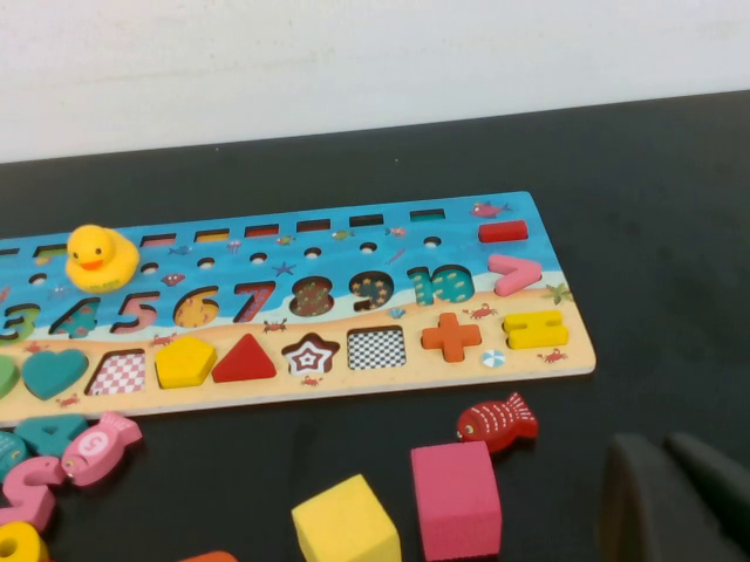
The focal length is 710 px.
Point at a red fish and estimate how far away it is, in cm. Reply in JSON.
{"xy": [498, 423], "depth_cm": 40.4}
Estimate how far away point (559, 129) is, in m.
0.648
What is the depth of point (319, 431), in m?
0.418
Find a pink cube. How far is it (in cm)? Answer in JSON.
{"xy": [456, 500], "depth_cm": 33.6}
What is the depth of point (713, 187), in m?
0.570
